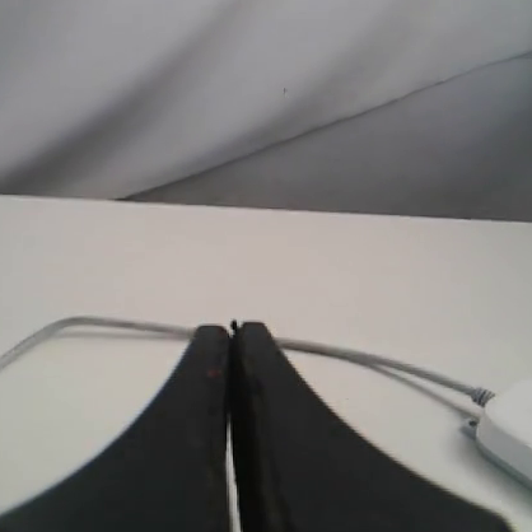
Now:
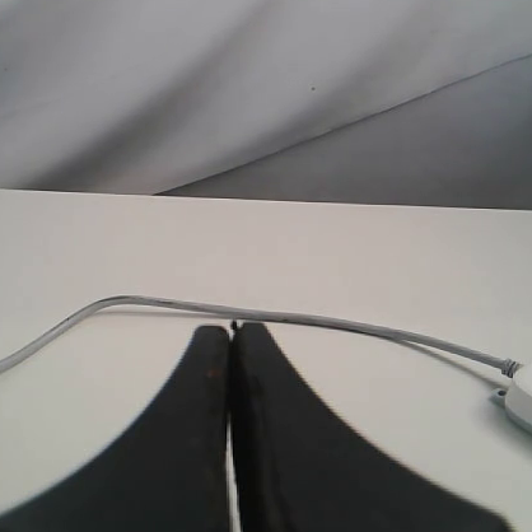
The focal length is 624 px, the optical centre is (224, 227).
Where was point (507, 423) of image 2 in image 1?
[478, 456]
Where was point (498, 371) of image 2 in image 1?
[469, 399]
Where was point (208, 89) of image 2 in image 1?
[177, 89]
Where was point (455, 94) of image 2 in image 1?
[428, 98]
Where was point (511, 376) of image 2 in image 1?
[482, 405]
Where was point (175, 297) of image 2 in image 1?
[137, 316]
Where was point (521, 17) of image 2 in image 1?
[495, 21]
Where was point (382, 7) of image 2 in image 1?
[356, 8]
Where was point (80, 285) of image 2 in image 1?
[36, 303]
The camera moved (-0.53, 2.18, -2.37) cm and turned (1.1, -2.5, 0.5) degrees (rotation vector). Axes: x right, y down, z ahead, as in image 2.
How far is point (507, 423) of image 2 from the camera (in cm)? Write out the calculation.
In image 1: (478, 456)
Lens distortion: small
Corrected for the turn = (478, 456) rotated by (-1.1, 2.5, -0.5) degrees = (514, 472)
Shift in y = 472 - 423 = 49 px
Pixels from centre = 472 - 227 = 245 px
Depth = (focal length * move down - pixels from centre * move ahead) / shift = (624 * 2.18 - 245 * (-2.37)) / 49 = (1360.32 - (-580.65)) / 49 = 1940.97 / 49 = 39.6 cm
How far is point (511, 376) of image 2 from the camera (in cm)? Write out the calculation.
In image 1: (482, 405)
Lens distortion: small
Corrected for the turn = (482, 405) rotated by (-1.1, 2.5, -0.5) degrees = (518, 419)
Shift in y = 419 - 376 = 43 px
Pixels from centre = 419 - 227 = 192 px
Depth = (focal length * move down - pixels from centre * move ahead) / shift = (624 * 2.18 - 192 * (-2.37)) / 43 = (1360.32 - (-455.04)) / 43 = 1815.36 / 43 = 42.2 cm
